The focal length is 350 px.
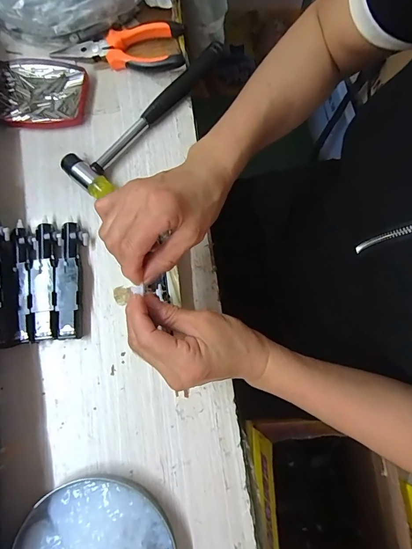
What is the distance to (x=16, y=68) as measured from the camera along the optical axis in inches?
16.38

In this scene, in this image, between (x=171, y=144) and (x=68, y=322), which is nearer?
(x=68, y=322)

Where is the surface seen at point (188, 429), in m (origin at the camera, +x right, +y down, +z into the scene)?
(-0.017, 0.150, 0.336)

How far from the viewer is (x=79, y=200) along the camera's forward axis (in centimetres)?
38.5

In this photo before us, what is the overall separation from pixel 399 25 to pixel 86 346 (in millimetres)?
380

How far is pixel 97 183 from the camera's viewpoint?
0.36 metres

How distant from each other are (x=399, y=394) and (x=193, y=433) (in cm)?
18.6

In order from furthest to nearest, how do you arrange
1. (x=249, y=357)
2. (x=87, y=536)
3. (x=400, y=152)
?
(x=400, y=152)
(x=87, y=536)
(x=249, y=357)

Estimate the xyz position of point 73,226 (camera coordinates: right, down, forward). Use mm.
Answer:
(-140, -50, 365)

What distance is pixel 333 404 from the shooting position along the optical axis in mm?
279

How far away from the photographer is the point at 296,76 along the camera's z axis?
30.4 cm

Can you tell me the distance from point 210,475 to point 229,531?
51 mm

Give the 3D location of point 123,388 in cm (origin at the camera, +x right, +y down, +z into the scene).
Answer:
(-8.3, 11.4, 34.5)

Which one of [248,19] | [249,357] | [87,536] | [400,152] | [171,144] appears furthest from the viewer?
[248,19]

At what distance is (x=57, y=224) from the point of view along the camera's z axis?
0.39 metres

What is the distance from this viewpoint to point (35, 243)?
1.202ft

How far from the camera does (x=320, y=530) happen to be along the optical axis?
75.5 centimetres

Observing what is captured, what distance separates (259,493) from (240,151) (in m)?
0.60

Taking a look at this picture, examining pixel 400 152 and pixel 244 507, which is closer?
pixel 244 507

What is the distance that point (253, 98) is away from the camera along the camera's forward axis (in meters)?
0.31

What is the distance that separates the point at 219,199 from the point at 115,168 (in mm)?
172

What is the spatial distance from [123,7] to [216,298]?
0.34 meters

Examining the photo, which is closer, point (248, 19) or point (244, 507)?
point (244, 507)
